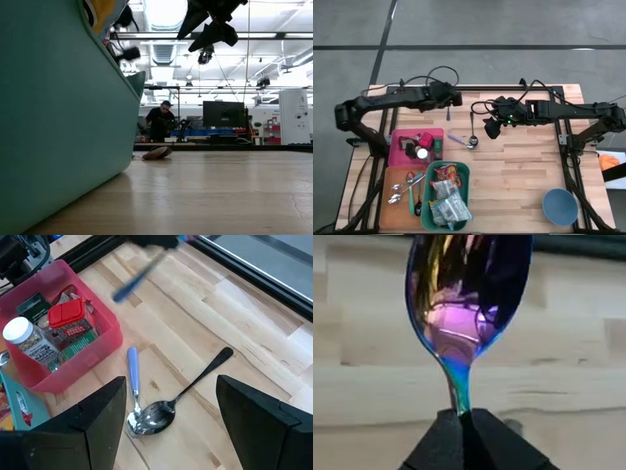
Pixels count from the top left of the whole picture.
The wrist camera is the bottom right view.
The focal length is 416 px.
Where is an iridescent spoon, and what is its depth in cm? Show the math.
Location: (470, 243)
Edges: (411, 252), (520, 295)
Size in pixels = √((520 − 411)² + (295 − 252)²) = 117 px
Physical size ≈ 3.3 cm
Distance from the camera = focal length × physical size ÷ size in pixels = 416 × 3.3 ÷ 117 = 11.7 cm
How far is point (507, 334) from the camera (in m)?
0.316
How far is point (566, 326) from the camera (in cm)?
33.4
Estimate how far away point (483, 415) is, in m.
0.101
